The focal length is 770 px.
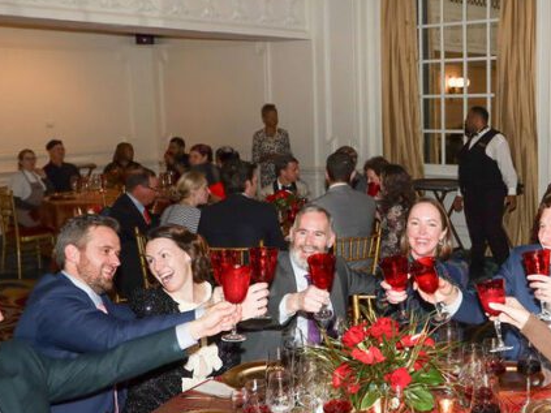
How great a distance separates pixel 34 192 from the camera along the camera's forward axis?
916 centimetres

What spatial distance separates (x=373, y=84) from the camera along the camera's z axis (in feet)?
31.3

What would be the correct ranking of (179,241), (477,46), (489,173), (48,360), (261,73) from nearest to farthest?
(48,360) → (179,241) → (489,173) → (477,46) → (261,73)

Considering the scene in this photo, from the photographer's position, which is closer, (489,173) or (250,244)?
(250,244)

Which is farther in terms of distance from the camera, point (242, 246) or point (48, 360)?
point (242, 246)

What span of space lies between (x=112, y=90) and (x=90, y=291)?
10040 mm

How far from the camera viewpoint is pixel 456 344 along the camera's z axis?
93.9 inches

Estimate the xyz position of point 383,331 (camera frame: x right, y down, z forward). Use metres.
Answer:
(0.31, 0.36, 2.20)

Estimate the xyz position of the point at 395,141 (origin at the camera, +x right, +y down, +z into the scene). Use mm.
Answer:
(1452, -788, 9280)

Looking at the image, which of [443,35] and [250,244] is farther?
[443,35]

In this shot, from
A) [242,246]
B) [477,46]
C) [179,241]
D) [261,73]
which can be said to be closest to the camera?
[179,241]

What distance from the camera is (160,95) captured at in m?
12.9

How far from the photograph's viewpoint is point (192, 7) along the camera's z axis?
879 cm

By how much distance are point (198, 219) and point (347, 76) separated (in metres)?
4.60

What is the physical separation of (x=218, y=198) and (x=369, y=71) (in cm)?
340

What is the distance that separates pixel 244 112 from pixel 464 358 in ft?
30.8

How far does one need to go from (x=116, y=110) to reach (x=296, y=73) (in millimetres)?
3620

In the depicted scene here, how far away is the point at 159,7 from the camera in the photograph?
8.50m

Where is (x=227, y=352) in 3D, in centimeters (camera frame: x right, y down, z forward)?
(-20, 60, 318)

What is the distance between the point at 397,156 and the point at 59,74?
5.48 meters

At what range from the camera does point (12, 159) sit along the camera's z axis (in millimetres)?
11363

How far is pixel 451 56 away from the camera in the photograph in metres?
8.96

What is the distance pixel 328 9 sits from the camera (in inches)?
387
